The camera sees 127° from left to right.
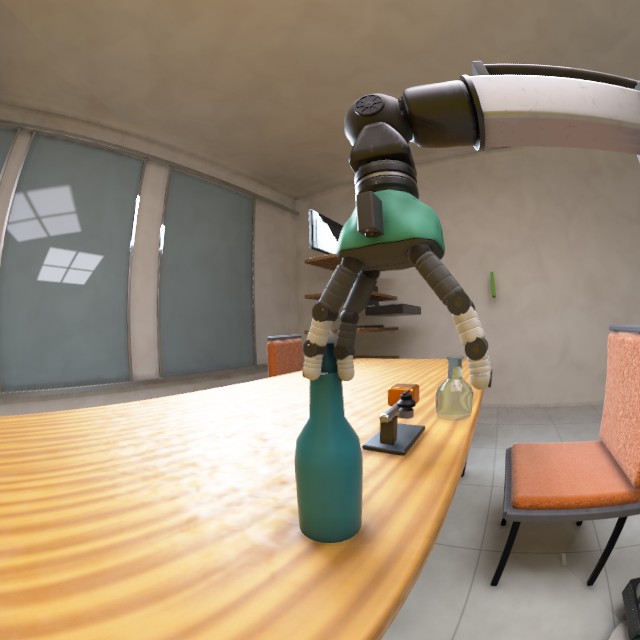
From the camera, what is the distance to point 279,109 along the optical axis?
230.4cm

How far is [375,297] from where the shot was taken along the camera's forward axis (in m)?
3.001

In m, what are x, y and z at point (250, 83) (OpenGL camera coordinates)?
(-0.615, 2.092, -1.890)

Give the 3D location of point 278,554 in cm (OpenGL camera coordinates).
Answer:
(-4.4, -24.8, -23.2)

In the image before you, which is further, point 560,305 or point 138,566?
point 560,305

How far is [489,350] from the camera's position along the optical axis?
9.522 feet

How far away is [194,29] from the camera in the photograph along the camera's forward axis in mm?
1168

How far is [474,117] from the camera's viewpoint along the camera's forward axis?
18.9cm

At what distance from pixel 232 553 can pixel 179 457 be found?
0.969ft

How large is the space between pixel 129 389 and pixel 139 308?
0.799 meters

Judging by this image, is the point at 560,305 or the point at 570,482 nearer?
the point at 570,482

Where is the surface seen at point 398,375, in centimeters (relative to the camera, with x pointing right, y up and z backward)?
(37.9, -26.8, -133.7)

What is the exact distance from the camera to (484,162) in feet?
9.290

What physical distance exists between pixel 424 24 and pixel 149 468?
2.768 m

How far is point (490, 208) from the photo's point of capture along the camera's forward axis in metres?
2.848

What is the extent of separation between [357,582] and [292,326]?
165.97 inches

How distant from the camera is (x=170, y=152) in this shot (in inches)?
104.18

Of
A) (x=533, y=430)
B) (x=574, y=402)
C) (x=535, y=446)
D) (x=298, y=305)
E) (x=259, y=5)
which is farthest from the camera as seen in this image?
(x=298, y=305)

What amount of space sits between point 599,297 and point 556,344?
30.41 inches

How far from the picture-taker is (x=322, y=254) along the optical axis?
4.242 metres

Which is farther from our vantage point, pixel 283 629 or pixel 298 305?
pixel 298 305

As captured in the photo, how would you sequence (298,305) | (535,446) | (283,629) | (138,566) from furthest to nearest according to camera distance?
(298,305), (535,446), (138,566), (283,629)

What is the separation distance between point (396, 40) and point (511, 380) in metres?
3.518
